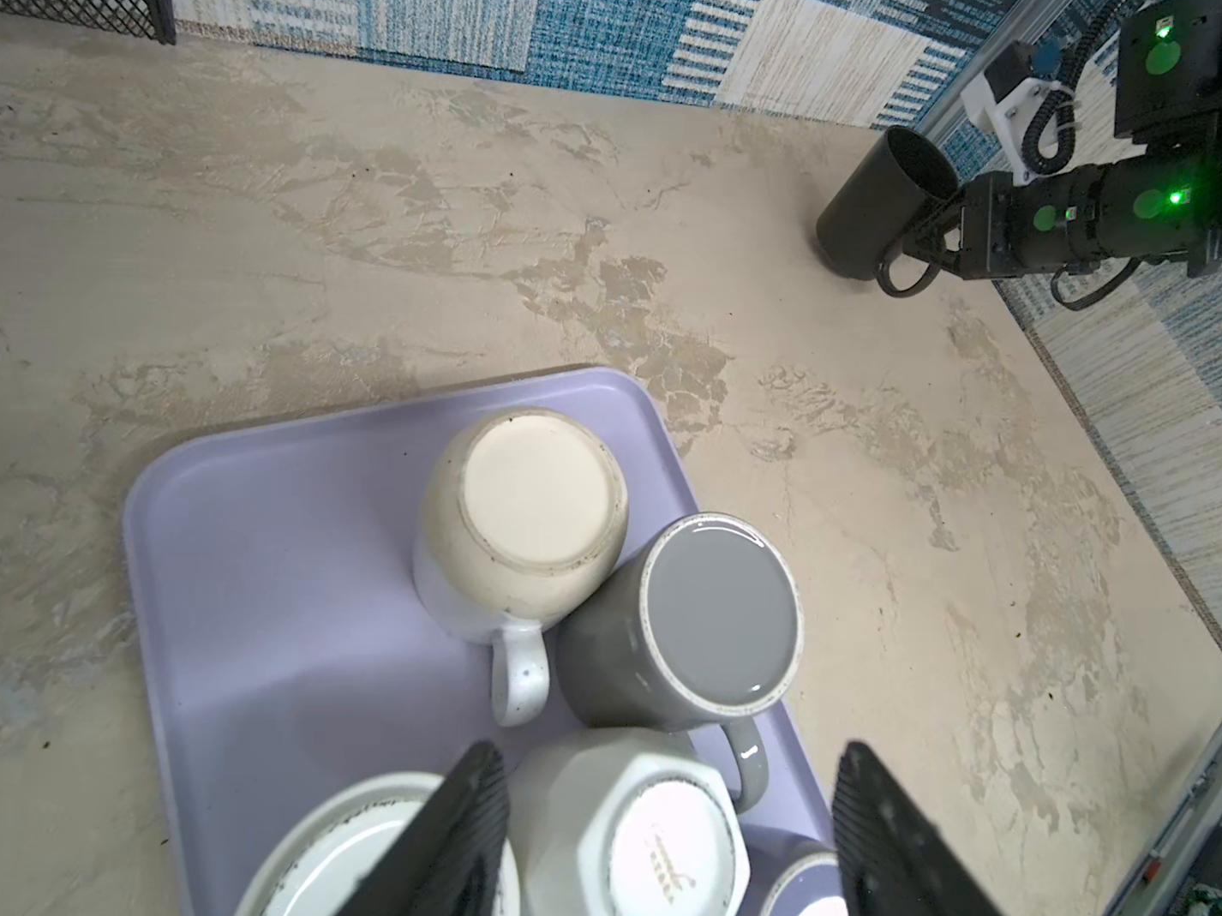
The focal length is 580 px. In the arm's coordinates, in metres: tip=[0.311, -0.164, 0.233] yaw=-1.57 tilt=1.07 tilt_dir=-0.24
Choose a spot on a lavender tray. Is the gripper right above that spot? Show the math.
Lavender tray: at (312, 686)
Spot straight below the gripper: (478, 809)
Error right in the picture ≈ -0.079 m
Error up in the picture ≈ 0.044 m
Picture right, in the arm's axes = (cos(yaw), sin(yaw)) = (cos(-1.57), sin(-1.57)) = (0.001, -1.000)
Picture up, in the arm's axes = (-sin(yaw), cos(yaw)) = (1.000, 0.001)
Move = error right · picture right + error up · picture up = -0.079 · (0.001, -1.000) + 0.044 · (1.000, 0.001) = (0.044, 0.079) m
Goal = tip + move = (0.311, -0.164) + (0.044, 0.079) = (0.355, -0.085) m
Distance to move = √(0.044² + 0.079²) = 0.090 m
Lined up (within 0.02 m)? 0.090 ≥ 0.02, so no
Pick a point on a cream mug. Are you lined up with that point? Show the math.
Cream mug: at (524, 518)
Spot straight below the gripper: (478, 809)
Error right in the picture ≈ -0.012 m, ignoring height (the point only appears right of the landing spot because of the viewpoint)
Error up in the picture ≈ 0.092 m
Picture right, in the arm's axes = (cos(yaw), sin(yaw)) = (cos(-1.57), sin(-1.57)) = (0.001, -1.000)
Picture up, in the arm's axes = (-sin(yaw), cos(yaw)) = (1.000, 0.001)
Move = error right · picture right + error up · picture up = -0.012 · (0.001, -1.000) + 0.092 · (1.000, 0.001) = (0.092, 0.012) m
Goal = tip + move = (0.311, -0.164) + (0.092, 0.012) = (0.403, -0.152) m
Distance to move = √(0.092² + 0.012²) = 0.093 m
Lined up (within 0.02 m)? 0.093 ≥ 0.02, so no
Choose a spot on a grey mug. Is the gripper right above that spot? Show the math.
Grey mug: at (678, 650)
Spot straight below the gripper: (478, 809)
Error right in the picture ≈ 0.048 m
Error up in the picture ≈ 0.046 m
Picture right, in the arm's axes = (cos(yaw), sin(yaw)) = (cos(-1.57), sin(-1.57)) = (0.001, -1.000)
Picture up, in the arm's axes = (-sin(yaw), cos(yaw)) = (1.000, 0.001)
Move = error right · picture right + error up · picture up = 0.048 · (0.001, -1.000) + 0.046 · (1.000, 0.001) = (0.046, -0.048) m
Goal = tip + move = (0.311, -0.164) + (0.046, -0.048) = (0.357, -0.212) m
Distance to move = √(0.046² + (-0.048)²) = 0.066 m
Lined up (within 0.02 m)? 0.066 ≥ 0.02, so no
